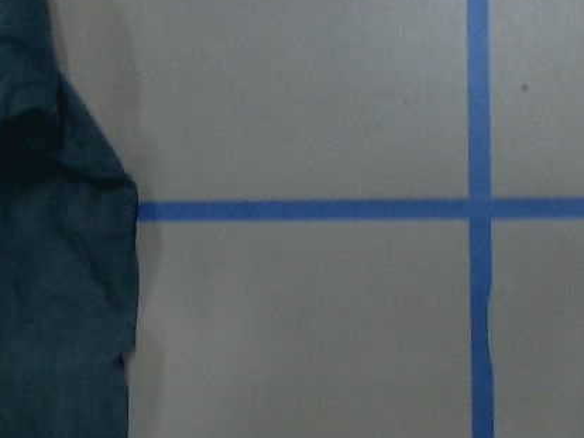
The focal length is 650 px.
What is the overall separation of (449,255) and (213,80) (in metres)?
0.139

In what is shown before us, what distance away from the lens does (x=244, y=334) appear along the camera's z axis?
0.985 feet

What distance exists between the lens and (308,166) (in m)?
0.306

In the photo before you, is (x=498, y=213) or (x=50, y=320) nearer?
(x=498, y=213)

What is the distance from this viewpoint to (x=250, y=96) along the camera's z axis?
314 mm

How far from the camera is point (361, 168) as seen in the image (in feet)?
0.991

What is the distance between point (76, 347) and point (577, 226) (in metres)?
0.237

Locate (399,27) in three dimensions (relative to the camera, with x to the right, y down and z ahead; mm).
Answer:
(51, -90, 308)

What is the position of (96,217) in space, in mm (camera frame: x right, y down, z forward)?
(-94, -1, 319)

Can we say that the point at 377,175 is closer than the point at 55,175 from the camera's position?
Yes

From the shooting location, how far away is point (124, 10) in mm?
330

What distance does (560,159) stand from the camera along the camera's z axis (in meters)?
0.289

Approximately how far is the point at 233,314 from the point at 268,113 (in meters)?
0.096

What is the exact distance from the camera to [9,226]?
0.323 meters

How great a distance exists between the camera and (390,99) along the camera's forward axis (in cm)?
30.4

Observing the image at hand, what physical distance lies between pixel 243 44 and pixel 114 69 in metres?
0.064

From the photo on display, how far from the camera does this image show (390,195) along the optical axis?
298 millimetres

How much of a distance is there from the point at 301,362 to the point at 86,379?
101 mm

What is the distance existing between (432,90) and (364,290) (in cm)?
9.8

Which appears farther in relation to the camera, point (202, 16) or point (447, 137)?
point (202, 16)

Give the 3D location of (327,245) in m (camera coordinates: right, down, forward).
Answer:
(0.017, 0.012, 0.300)
